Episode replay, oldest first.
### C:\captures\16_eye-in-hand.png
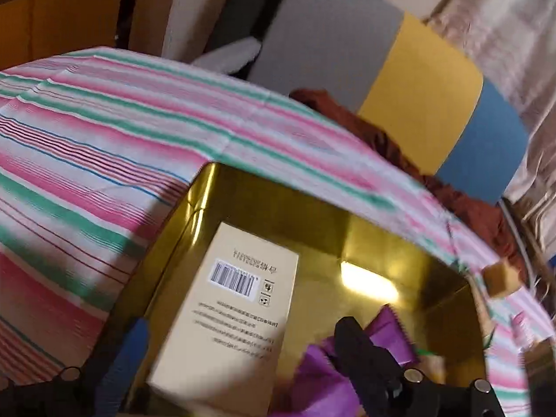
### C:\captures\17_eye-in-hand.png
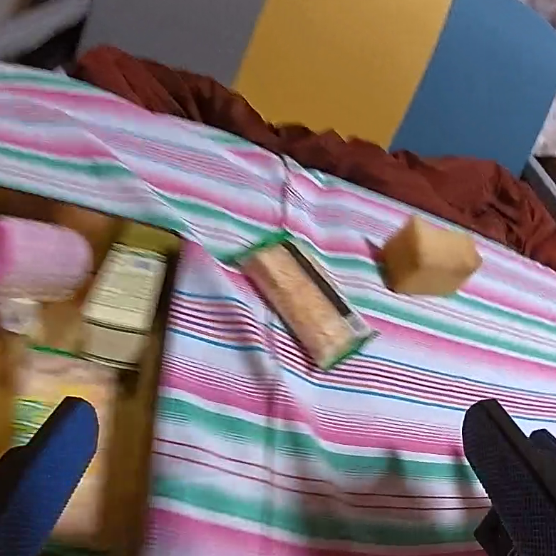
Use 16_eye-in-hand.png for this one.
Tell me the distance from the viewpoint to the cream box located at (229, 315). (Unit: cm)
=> 12.1
